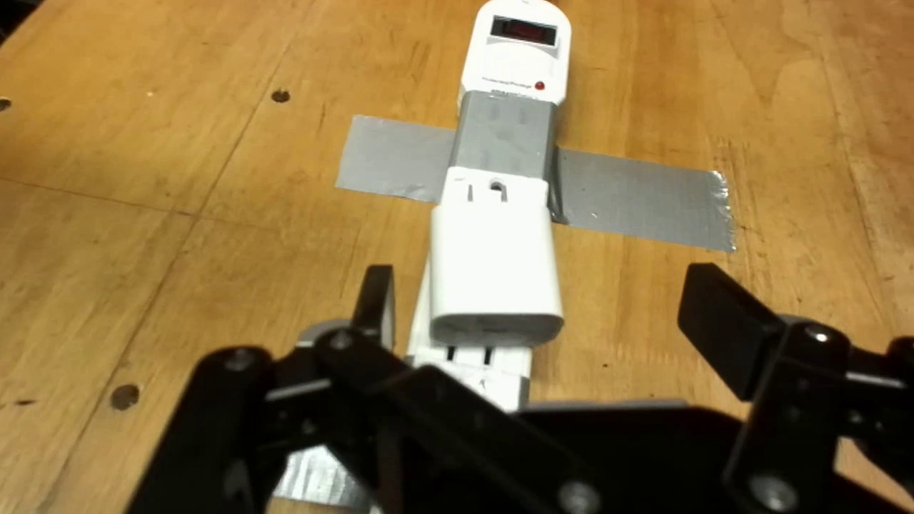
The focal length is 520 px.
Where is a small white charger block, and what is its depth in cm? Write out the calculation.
Pixel: (496, 298)
Endpoints: (430, 256), (554, 256)
Apparent span = 554 − 430 = 124 px
Physical span ≈ 4.3 cm
Distance from the camera = focal length × physical span / apparent span = 520 × 4.3 / 124 = 18.0 cm
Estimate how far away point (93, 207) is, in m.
0.231
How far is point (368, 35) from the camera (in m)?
0.302
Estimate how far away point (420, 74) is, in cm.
28.8
